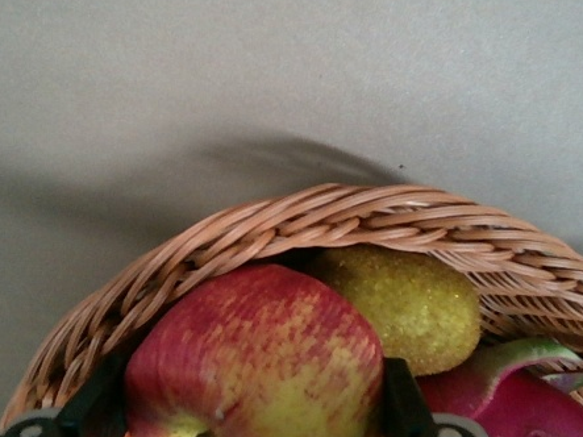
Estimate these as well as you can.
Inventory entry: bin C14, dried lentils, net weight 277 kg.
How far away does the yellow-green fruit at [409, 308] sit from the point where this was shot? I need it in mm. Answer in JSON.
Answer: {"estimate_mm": 169}
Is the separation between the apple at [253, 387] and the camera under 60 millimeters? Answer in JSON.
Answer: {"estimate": false}
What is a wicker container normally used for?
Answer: It is normally used for holding or carrying things such as food.
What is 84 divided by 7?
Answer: 84 divided by 7 is 12.
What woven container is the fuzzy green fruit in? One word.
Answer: Basket
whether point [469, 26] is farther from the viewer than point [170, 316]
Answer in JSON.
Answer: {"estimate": true}
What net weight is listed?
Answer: The listed net weight is 277 kg.
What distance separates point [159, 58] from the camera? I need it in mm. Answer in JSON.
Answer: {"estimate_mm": 190}
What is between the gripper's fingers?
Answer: A red and yellow apple
